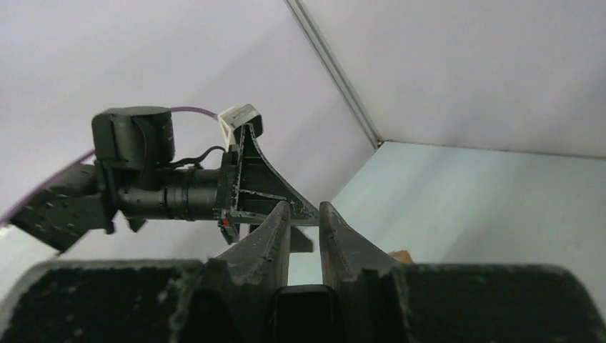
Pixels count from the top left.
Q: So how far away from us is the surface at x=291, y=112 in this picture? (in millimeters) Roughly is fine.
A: 832 millimetres
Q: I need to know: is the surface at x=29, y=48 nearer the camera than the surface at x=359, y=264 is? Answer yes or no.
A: no
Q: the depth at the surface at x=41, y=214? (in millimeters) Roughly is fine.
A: 283 millimetres
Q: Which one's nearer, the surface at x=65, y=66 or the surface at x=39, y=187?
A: the surface at x=39, y=187
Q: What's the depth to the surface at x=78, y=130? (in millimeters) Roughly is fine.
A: 600 millimetres
